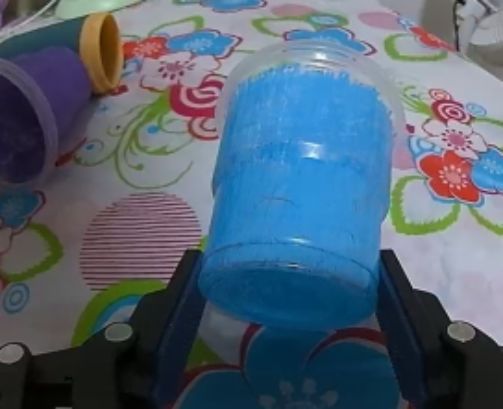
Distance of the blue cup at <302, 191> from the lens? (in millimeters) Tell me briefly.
Approximately 100 mm.
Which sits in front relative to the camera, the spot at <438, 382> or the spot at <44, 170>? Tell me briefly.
Looks like the spot at <438, 382>.
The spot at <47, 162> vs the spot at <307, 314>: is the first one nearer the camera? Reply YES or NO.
NO
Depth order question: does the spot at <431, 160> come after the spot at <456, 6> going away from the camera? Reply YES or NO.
NO
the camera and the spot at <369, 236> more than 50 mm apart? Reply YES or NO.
YES
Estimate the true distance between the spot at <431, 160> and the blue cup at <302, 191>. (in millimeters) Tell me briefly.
Close to 124 mm.
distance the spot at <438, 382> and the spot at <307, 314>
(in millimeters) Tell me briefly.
Looks like 49 mm.
